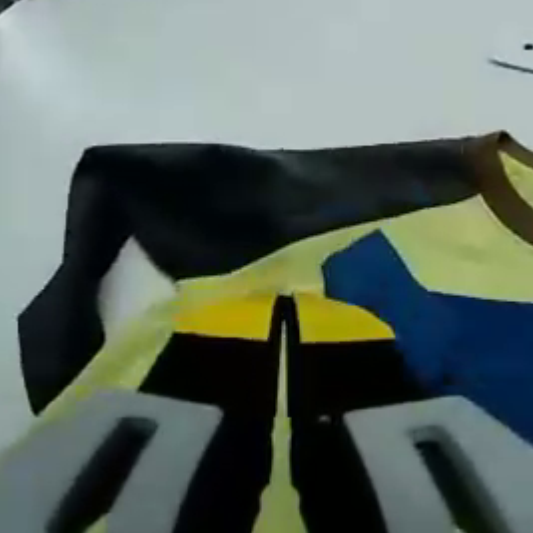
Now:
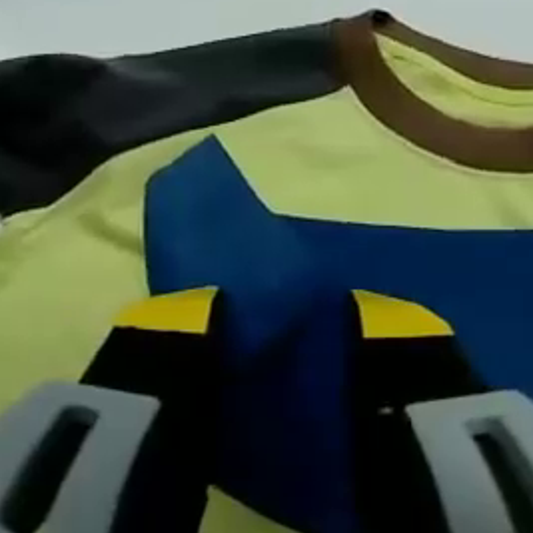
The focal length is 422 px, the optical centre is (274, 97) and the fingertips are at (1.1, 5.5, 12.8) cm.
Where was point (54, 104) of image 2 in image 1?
[231, 191]
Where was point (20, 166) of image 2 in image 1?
[193, 238]
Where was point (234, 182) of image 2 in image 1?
[396, 266]
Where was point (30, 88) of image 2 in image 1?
[207, 175]
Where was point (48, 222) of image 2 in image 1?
[226, 290]
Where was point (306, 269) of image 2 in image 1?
[448, 332]
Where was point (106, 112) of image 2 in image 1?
[284, 203]
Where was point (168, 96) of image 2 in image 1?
[336, 193]
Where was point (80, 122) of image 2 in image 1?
[259, 209]
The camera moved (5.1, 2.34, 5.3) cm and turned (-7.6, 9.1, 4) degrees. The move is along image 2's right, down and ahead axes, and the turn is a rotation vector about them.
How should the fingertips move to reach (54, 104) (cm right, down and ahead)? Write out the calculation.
Match in image 1: (231, 191)
Lens distortion: too large to triangulate
Estimated depth ≈ 20.1 cm
Right of the camera ≈ -11.6 cm
Down from the camera ≈ 0.4 cm
From the fingertips = (right, down, depth) - fingertips = (-11.6, 0.4, 20.1) - (1.1, 5.5, 12.8) = (-12.7, -5.1, 7.3) cm
Is that point where the fingertips would close? no
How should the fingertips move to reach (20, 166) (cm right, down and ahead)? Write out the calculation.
Match in image 1: (193, 238)
Lens distortion: too large to triangulate
Estimated depth ≈ 19.0 cm
Right of the camera ≈ -13.3 cm
Down from the camera ≈ 3.6 cm
From the fingertips = (right, down, depth) - fingertips = (-13.3, 3.6, 19.0) - (1.1, 5.5, 12.8) = (-14.4, -1.9, 6.2) cm
Is that point where the fingertips would close? no
